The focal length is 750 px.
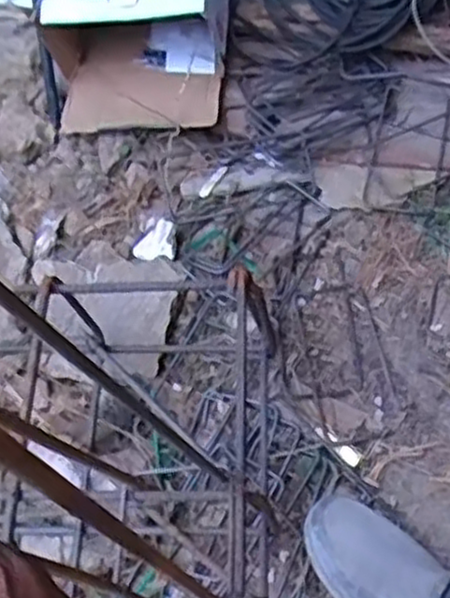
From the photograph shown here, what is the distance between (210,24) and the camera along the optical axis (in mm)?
978

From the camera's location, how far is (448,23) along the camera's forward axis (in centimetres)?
99.4

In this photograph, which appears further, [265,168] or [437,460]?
[265,168]

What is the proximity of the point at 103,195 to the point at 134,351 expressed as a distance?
0.255 meters

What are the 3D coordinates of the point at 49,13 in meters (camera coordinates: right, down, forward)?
(-0.225, -0.367, 0.977)

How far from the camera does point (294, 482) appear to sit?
78.9cm

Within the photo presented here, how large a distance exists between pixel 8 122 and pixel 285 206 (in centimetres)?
40.7

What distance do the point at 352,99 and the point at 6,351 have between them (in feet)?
1.839

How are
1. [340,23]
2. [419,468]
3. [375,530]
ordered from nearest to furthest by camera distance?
[375,530] < [419,468] < [340,23]

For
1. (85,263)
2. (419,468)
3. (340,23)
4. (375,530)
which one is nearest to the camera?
(375,530)

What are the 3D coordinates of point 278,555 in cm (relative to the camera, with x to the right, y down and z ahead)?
(5.5, 26.4, 77.3)

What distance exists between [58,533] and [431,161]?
63.1 centimetres

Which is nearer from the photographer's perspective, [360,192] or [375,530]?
[375,530]

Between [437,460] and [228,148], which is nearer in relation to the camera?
[437,460]

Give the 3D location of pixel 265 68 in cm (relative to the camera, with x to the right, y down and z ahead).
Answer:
(5.7, -32.3, 104.4)

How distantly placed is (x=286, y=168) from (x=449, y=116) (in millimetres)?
229

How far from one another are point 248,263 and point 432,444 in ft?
1.046

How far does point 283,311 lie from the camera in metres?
0.892

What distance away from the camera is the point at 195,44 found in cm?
102.1

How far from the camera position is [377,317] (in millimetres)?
877

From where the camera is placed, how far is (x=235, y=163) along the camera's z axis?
998 mm

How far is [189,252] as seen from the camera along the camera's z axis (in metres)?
0.953

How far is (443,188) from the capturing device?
0.928 m
